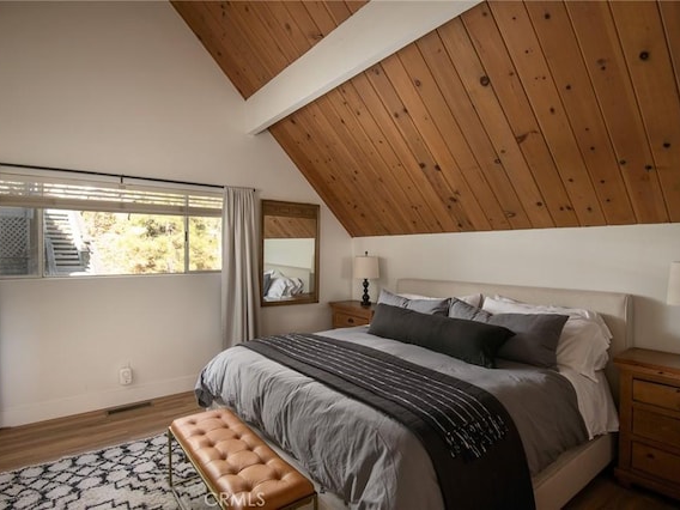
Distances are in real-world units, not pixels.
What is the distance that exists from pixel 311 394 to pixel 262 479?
434mm

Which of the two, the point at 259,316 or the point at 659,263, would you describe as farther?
the point at 259,316

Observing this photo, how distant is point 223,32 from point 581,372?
12.9ft

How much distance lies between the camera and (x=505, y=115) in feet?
8.22

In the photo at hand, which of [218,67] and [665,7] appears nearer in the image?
[665,7]

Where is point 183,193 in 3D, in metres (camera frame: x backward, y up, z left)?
(-3.65, 0.60, 1.53)

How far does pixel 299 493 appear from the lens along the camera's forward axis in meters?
1.49

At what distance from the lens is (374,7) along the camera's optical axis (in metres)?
2.43

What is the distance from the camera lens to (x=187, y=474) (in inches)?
90.3

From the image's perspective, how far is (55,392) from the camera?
3029mm

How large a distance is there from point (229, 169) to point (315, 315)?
1980mm

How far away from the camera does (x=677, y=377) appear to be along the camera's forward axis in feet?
6.87

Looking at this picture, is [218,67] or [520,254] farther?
[218,67]

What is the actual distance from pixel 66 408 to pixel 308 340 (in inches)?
84.4

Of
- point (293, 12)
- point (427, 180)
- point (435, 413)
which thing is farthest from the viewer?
point (427, 180)

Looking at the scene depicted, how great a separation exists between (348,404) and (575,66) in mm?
2112

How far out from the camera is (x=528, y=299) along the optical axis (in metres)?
3.08

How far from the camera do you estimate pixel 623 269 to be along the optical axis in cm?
270

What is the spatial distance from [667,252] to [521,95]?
4.56 ft

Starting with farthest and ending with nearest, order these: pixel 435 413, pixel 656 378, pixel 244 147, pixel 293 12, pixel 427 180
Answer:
pixel 244 147, pixel 427 180, pixel 293 12, pixel 656 378, pixel 435 413

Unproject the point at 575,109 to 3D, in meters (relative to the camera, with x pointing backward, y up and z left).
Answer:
(-2.25, 0.84, -1.36)

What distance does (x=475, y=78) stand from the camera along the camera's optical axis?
2.42 meters

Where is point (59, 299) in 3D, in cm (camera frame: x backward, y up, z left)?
(-304, -37, 231)
